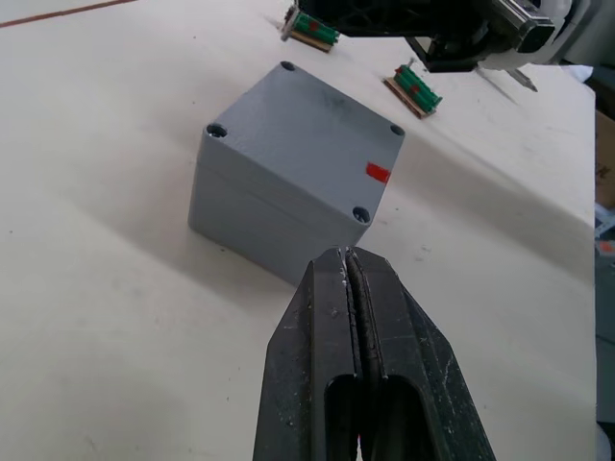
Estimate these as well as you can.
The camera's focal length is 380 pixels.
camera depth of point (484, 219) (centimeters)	26.9
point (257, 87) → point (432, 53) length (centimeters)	9.2
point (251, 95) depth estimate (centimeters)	15.9
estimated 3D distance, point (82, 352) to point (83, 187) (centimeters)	7.5
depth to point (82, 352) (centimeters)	13.1
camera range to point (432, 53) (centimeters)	18.9
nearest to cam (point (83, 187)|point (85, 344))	point (85, 344)
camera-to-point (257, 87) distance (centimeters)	16.4
